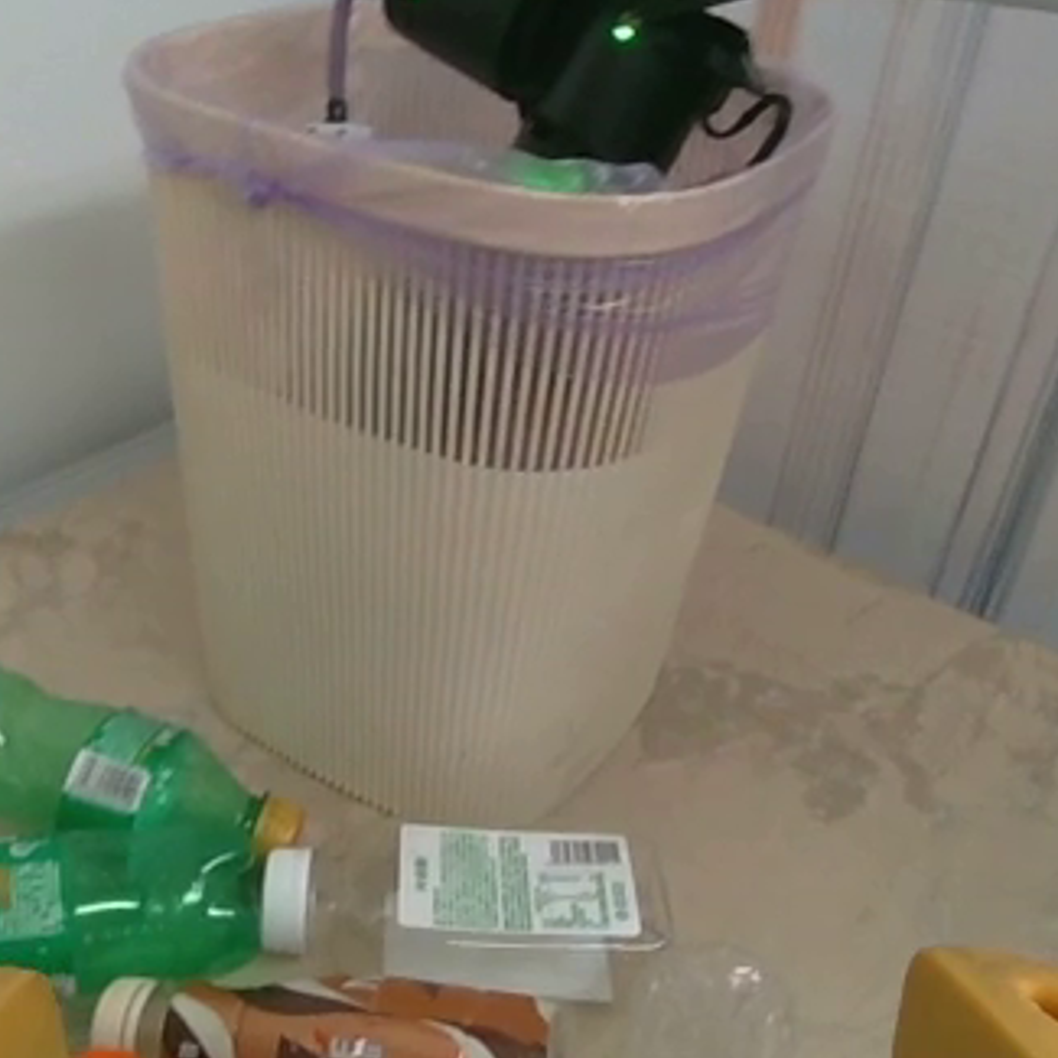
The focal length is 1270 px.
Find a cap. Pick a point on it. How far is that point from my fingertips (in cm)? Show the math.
Where the fingertips would meet: pixel (469, 1011), depth ≈ 9.4 cm
Cap: pixel (288, 874), depth ≈ 49.1 cm
Ahead = object depth - fingertip depth = 49.1 - 9.4 = 39.7 cm
Right of the fingertips ≈ -6.7 cm
Down from the fingertips ≈ 9.2 cm
Distance = sqrt(ahead^2 + right^2 + down^2) = sqrt(39.7^2 + (-6.7)^2 + 9.2^2) = 41.3 cm
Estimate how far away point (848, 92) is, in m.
0.745
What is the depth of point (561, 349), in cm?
42.2
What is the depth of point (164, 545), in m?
0.738
